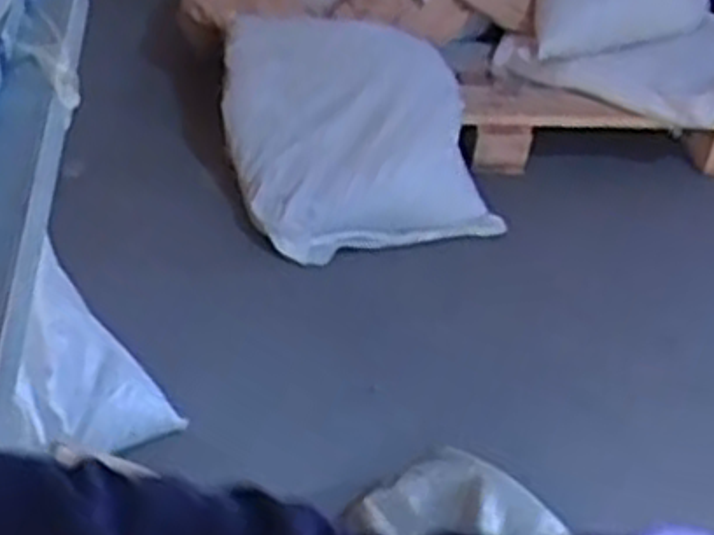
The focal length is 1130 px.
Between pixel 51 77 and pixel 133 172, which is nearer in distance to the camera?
pixel 51 77

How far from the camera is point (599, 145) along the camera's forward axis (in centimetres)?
209.4

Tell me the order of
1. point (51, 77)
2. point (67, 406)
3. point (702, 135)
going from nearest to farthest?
point (51, 77)
point (67, 406)
point (702, 135)

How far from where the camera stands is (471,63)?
2.07m

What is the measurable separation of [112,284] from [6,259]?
1416 millimetres

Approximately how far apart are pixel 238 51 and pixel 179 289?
413mm

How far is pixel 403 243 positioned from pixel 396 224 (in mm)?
37

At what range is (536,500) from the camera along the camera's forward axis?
1435mm

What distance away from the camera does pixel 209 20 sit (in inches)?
80.65

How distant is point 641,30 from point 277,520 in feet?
6.43

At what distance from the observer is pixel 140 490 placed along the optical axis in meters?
0.33

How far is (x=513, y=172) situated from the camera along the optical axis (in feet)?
6.74

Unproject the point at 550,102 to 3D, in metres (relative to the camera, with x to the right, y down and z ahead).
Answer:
(0.350, -0.300, 2.075)

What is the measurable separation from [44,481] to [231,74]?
5.478 ft

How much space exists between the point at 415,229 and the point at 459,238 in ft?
0.26

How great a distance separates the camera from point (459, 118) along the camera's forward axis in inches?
76.26

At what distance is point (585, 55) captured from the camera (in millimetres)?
2106

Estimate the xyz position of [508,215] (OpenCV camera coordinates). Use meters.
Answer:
(0.263, -0.090, 1.988)

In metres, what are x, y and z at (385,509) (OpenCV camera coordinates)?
(0.035, 0.300, 1.392)

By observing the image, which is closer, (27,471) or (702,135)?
(27,471)

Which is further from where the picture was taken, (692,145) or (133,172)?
(692,145)

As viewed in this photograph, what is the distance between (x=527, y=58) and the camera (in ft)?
6.82

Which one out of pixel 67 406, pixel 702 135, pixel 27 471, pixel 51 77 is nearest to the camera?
pixel 27 471
